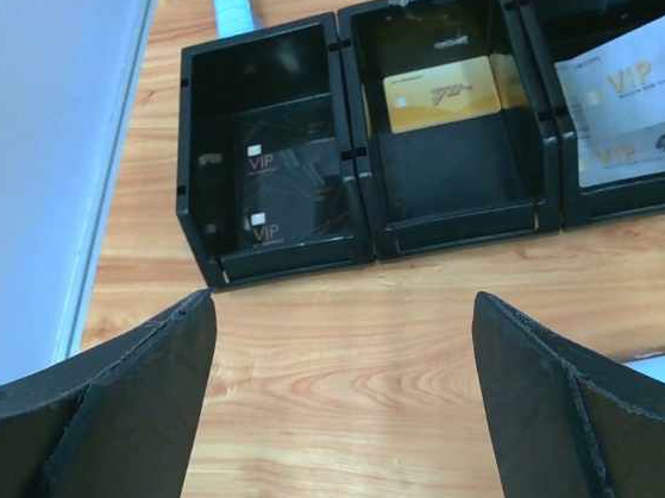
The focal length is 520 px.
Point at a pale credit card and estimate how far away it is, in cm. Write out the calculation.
Pixel: (634, 89)
Edges: (635, 30), (664, 122)
Span in the image = √((664 − 635)² + (122 − 30)²) = 96 px
Real span ≈ 5.5 cm
Depth = focal length × real span / span in the image = 520 × 5.5 / 96 = 29.8 cm
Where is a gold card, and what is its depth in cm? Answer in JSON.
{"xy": [445, 93], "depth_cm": 40.9}
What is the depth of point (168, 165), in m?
0.45
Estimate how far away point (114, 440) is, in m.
0.08
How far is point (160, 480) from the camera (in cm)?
10.3
